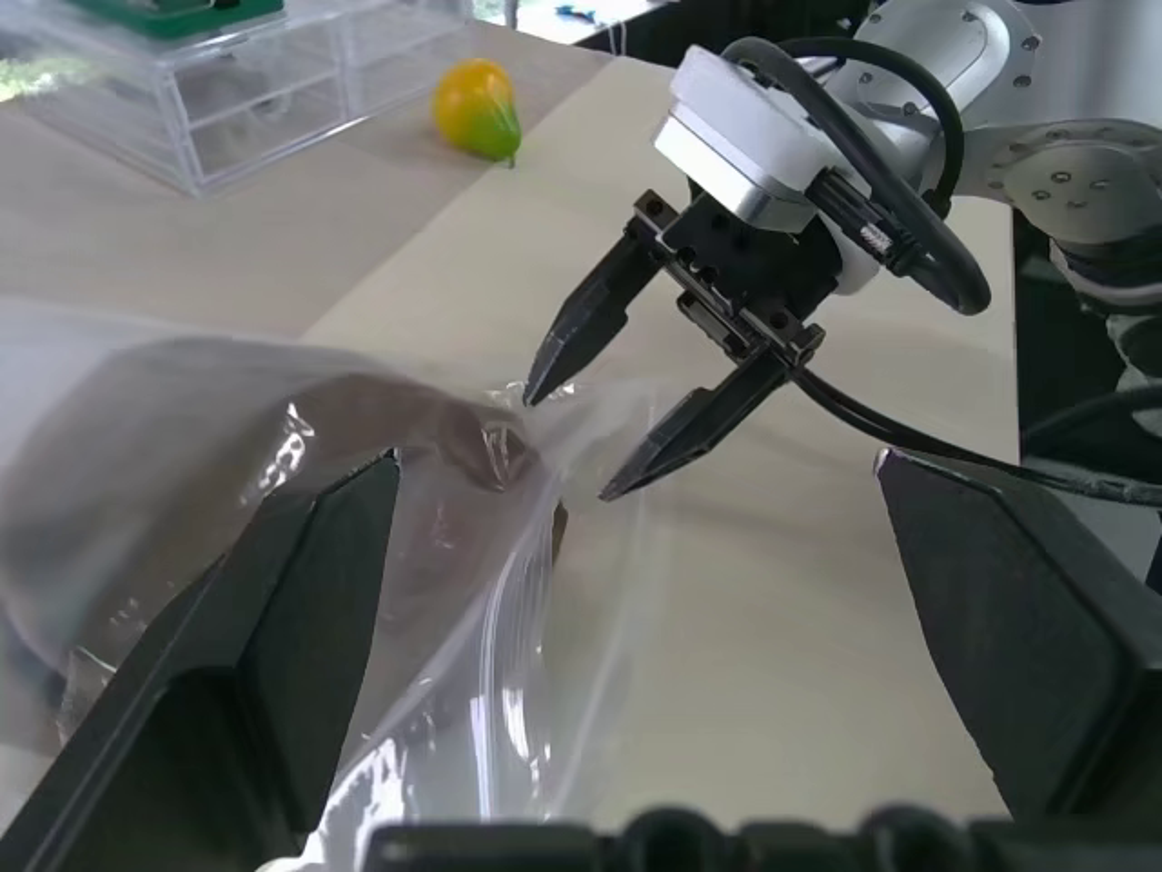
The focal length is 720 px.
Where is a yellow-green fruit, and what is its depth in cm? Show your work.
Position in the image: (474, 109)
Edges: (465, 63), (483, 155)
Apparent size = sqrt((483 - 465)^2 + (155 - 63)^2) = 94 px
Physical size: about 6.7 cm
Distance from the camera = focal length * physical size / apparent size = 720 * 6.7 / 94 = 51.3 cm
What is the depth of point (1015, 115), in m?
0.23
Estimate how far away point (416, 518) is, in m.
0.28
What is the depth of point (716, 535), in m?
0.31
